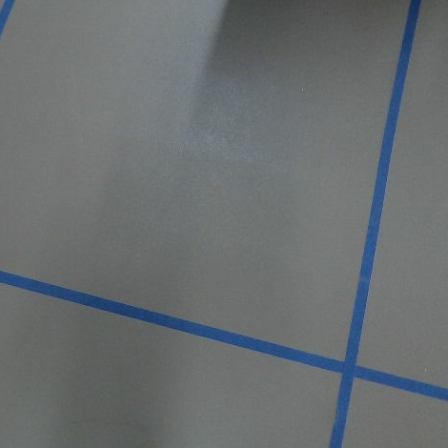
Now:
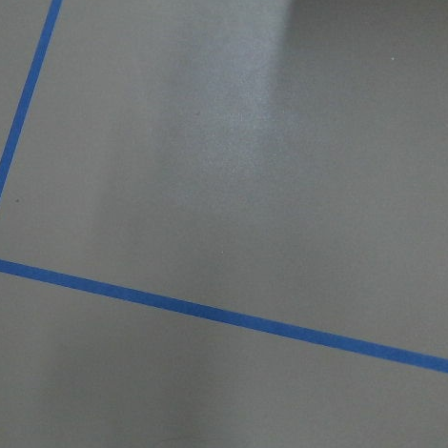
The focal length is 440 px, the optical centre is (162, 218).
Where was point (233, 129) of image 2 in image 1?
[157, 143]
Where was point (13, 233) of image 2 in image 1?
out of view
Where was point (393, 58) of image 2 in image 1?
[303, 88]
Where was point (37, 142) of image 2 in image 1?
out of view
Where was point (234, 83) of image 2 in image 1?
[162, 102]
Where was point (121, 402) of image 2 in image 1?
[38, 388]
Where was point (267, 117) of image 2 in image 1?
[189, 135]
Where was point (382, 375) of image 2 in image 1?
[273, 369]
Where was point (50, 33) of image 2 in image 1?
out of view
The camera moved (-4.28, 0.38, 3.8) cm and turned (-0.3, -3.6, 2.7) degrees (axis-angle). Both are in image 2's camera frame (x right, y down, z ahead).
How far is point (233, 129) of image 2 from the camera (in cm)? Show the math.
In image 1: (157, 143)
Lens distortion: small
Corrected for the turn = (157, 143) rotated by (0.3, 3.6, -2.7) degrees = (181, 140)
Shift in x = 181 − 233 = -52 px
Pixels from centre = 181 − 162 = 19 px
Depth = (focal length × move right − pixels from centre × move ahead) ÷ shift = (440 × (-4.28) − 19 × 3.8) ÷ (-52) = (-1883.2 − 72.2) ÷ (-52) = -1955.4 ÷ (-52) = 37.6 cm
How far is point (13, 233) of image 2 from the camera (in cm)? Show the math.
In image 1: out of view, so can't triangulate
Depth ≈ 37.4 cm
